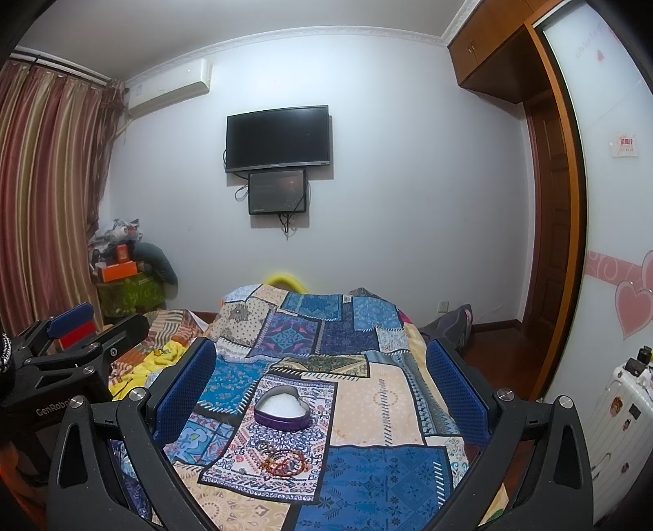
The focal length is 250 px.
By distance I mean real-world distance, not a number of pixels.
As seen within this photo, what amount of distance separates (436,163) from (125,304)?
2.44 metres

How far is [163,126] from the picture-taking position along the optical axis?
159.3 cm

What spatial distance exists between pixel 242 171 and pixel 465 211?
165.1cm

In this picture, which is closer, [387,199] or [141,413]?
[141,413]

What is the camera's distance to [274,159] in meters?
1.55

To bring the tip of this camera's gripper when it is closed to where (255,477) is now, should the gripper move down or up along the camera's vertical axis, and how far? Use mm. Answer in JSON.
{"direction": "down", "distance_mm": 262}

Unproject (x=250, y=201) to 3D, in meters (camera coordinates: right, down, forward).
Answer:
(-0.456, -0.463, 1.614)

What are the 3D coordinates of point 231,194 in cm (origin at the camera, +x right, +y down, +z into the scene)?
(-62.8, -54.7, 169.0)

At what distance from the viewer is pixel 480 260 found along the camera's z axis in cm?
167.4

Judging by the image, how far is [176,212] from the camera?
1.74 meters

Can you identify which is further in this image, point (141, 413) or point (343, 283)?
point (343, 283)

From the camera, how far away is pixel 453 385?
7.9 centimetres

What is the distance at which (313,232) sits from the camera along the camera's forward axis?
67.35 inches

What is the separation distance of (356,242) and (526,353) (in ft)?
5.33

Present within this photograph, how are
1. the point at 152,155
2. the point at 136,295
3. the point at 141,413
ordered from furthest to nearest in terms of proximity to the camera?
the point at 152,155 → the point at 136,295 → the point at 141,413

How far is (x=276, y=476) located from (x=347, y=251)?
5.044 feet

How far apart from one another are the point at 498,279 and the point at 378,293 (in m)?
1.06

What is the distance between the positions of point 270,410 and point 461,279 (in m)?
1.78

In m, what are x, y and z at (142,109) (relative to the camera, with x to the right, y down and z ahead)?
(-1.585, -1.447, 1.510)

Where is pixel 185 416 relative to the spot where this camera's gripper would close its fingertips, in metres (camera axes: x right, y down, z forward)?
(-0.050, 0.018, -0.057)

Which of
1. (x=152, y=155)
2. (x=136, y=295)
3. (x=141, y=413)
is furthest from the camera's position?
(x=152, y=155)

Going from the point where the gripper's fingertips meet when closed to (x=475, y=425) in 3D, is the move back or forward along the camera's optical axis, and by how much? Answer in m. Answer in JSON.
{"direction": "back", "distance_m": 0.070}

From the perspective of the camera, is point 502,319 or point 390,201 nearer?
point 390,201

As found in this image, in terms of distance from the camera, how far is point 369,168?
1.59m

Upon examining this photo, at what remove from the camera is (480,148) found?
58.45 inches

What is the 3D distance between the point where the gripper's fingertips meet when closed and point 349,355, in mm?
657

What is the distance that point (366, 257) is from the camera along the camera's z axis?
5.667ft
